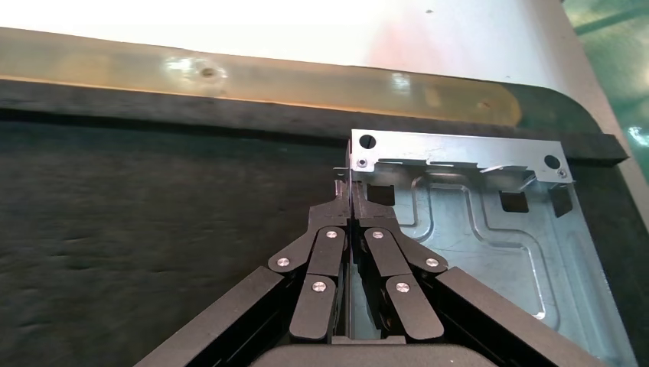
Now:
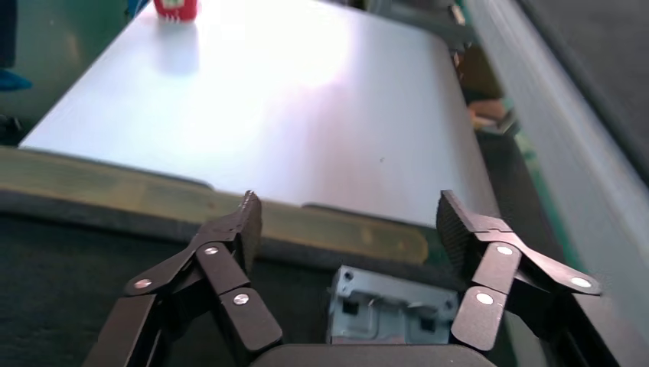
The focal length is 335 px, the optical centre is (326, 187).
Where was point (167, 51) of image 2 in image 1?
out of view
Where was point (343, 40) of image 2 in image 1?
out of view
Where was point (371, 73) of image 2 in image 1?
out of view
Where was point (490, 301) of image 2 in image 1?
on the gripper
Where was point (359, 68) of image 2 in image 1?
out of view
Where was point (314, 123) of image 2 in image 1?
out of view
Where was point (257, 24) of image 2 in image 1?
out of view
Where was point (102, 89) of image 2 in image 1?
out of view
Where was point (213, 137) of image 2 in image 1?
out of view
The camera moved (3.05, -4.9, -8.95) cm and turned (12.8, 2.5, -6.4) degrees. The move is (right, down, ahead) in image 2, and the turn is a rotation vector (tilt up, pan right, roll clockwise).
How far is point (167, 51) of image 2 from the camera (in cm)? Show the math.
In image 1: out of view, so can't triangulate
Estimated depth ≈ 43.4 cm
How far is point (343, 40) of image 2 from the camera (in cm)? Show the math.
In image 1: out of view, so can't triangulate
Estimated depth ≈ 53.5 cm
